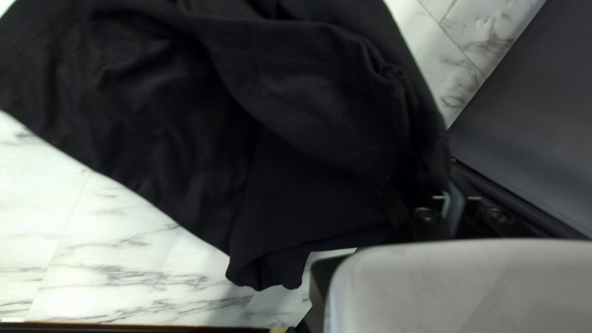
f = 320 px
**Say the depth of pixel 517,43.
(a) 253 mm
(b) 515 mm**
(b) 515 mm

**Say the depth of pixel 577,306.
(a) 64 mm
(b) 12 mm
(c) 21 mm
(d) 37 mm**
(a) 64 mm

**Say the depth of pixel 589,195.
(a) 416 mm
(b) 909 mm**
(a) 416 mm

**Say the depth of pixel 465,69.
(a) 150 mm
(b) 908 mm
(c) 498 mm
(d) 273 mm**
(c) 498 mm

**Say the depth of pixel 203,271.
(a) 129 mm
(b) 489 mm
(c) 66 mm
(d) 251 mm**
(b) 489 mm

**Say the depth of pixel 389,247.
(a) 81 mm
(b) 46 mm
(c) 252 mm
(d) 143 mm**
(a) 81 mm

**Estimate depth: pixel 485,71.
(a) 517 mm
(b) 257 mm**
(a) 517 mm

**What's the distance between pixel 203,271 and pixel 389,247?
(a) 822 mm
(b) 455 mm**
(b) 455 mm

